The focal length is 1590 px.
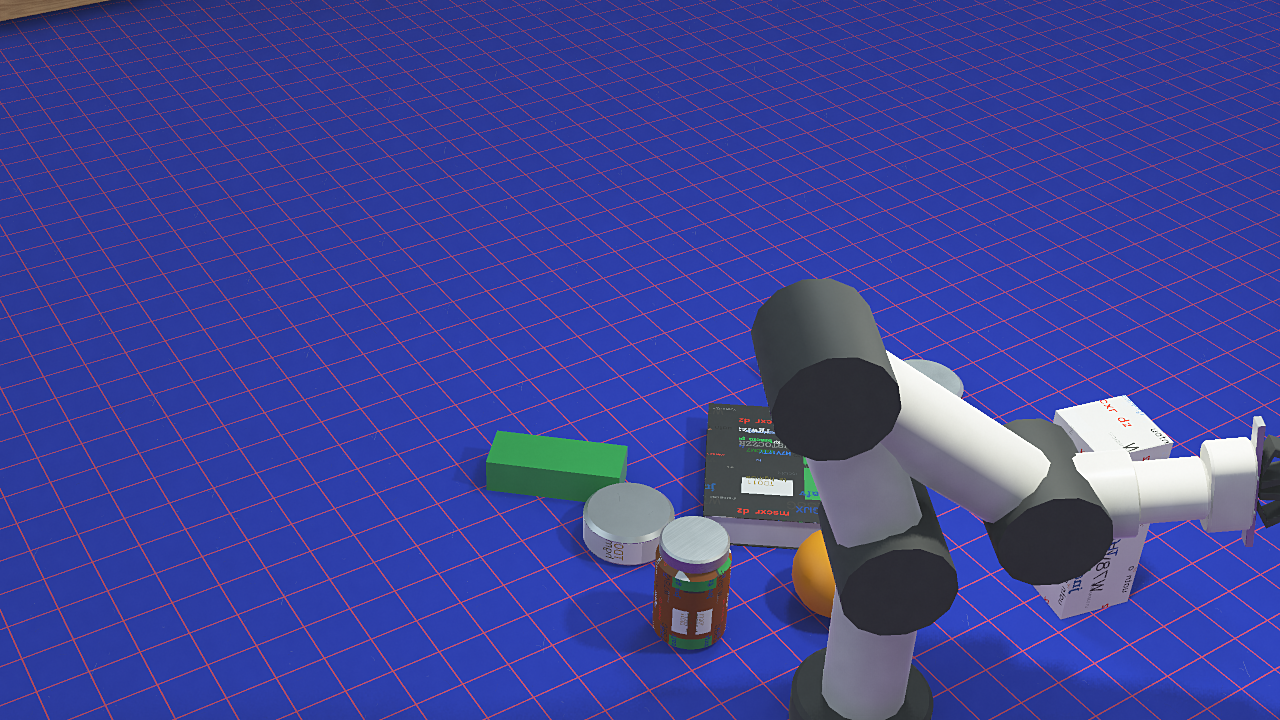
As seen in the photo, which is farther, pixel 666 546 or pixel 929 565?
pixel 666 546

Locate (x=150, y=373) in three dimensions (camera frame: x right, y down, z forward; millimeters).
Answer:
(-518, 14, 1685)

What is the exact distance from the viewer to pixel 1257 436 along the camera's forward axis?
118.2 centimetres

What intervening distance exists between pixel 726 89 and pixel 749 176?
25.6 centimetres

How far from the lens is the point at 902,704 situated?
1.293 m

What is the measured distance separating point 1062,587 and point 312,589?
26.35 inches

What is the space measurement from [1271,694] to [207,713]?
0.897 metres

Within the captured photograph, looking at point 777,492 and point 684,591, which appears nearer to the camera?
point 684,591

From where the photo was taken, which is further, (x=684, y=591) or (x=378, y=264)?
(x=378, y=264)

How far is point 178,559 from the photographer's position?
57.29 inches

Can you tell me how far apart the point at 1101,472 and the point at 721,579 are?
328 millimetres

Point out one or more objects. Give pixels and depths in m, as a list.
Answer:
- can [625, 522]: 1.464 m
- book [756, 481]: 1.518 m

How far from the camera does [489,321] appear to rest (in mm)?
1785

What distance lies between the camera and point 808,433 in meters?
1.079

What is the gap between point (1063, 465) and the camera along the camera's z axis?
1.201m

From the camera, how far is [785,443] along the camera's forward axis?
108.2cm

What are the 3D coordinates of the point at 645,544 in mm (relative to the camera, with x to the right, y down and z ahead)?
(5, 168, 1451)

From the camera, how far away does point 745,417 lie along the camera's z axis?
5.245ft
